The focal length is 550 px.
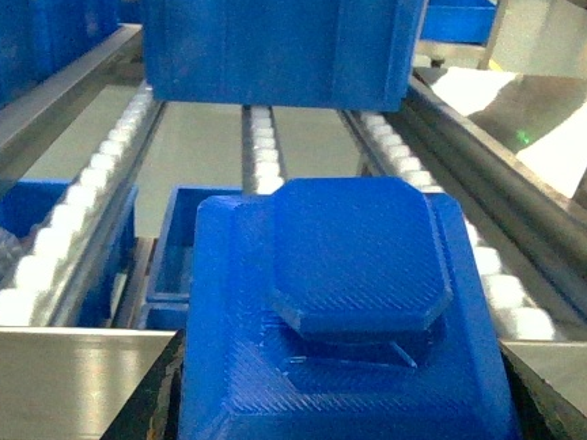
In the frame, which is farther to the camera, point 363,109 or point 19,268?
point 363,109

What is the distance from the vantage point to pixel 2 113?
1.688 ft

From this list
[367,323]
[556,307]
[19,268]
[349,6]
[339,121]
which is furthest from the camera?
[339,121]

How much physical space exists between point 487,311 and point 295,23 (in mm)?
612

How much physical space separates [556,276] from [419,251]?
15.09 inches

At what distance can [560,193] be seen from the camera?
0.435 m

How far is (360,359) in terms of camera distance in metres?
0.068

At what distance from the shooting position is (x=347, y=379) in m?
0.067

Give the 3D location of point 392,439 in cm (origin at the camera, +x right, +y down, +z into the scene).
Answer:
(1.2, 2.7, 6.7)

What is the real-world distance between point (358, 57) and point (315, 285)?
24.97 inches

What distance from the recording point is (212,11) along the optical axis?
628mm

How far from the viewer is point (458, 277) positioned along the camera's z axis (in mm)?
79

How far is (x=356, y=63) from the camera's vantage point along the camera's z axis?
0.666 m

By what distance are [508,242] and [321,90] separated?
0.312m

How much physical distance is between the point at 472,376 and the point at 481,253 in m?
0.334

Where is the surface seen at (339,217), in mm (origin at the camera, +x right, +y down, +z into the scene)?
(6, 0, 75)

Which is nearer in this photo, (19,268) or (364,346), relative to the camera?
(364,346)

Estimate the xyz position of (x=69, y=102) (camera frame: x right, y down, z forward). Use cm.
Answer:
(-25.2, -13.3, 61.1)

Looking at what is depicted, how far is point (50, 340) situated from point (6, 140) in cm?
27.9

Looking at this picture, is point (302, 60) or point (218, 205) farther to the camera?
point (302, 60)

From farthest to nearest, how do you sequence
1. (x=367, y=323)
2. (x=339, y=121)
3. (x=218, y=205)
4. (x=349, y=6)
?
(x=339, y=121) → (x=349, y=6) → (x=218, y=205) → (x=367, y=323)

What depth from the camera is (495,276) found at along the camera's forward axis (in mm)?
363

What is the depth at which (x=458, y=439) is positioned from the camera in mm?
69
